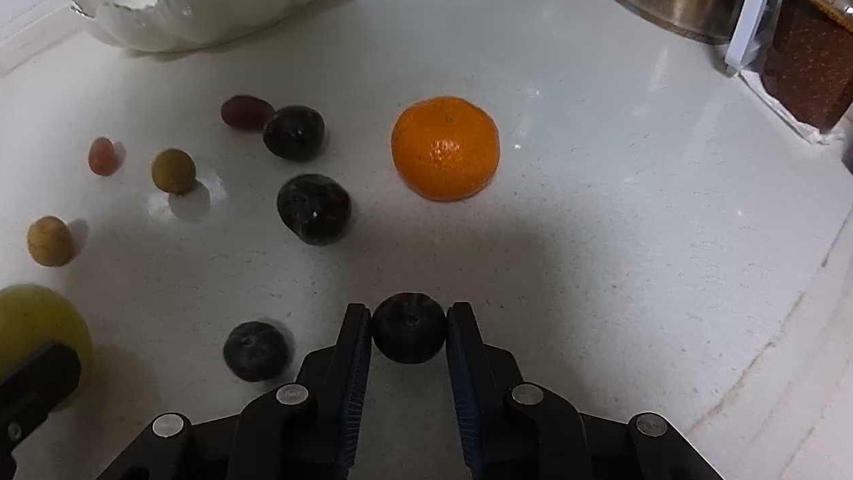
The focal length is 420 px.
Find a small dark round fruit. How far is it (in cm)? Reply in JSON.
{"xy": [407, 328], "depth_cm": 11.4}
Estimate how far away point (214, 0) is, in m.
0.224
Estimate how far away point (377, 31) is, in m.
0.282
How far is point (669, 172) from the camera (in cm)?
18.7
